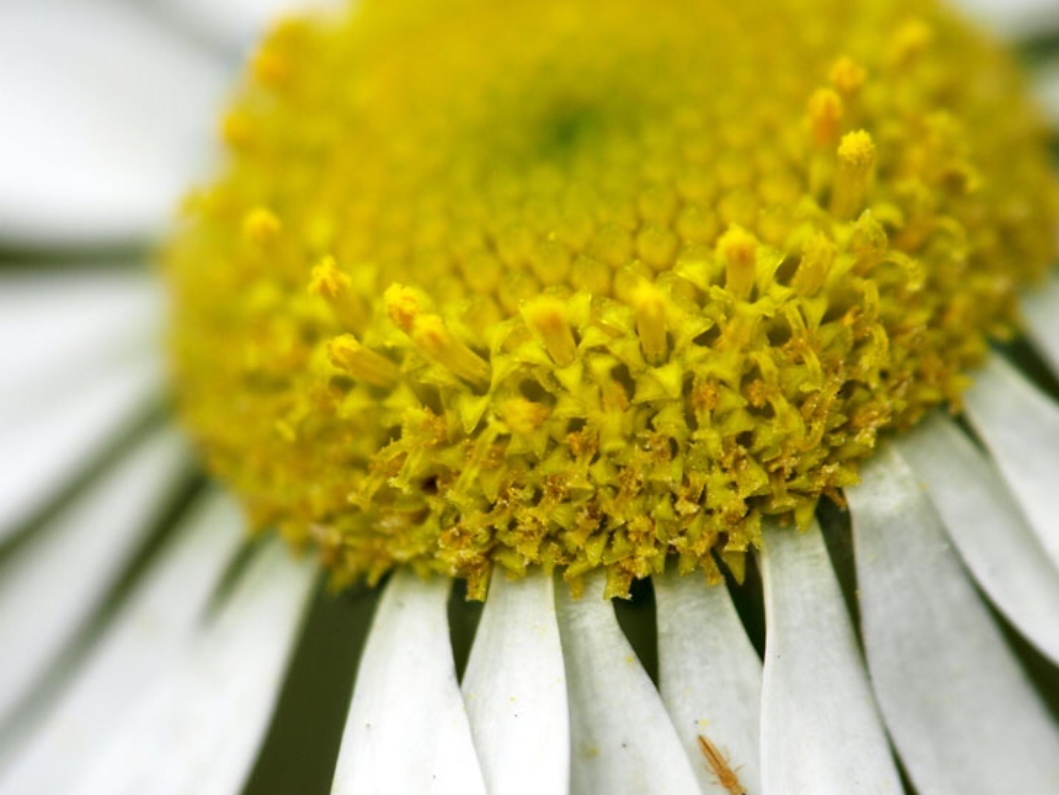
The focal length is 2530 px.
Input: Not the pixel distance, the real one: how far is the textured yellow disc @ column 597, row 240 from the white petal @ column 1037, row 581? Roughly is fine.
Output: 9 mm
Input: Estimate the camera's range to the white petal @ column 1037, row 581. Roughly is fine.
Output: 39 mm
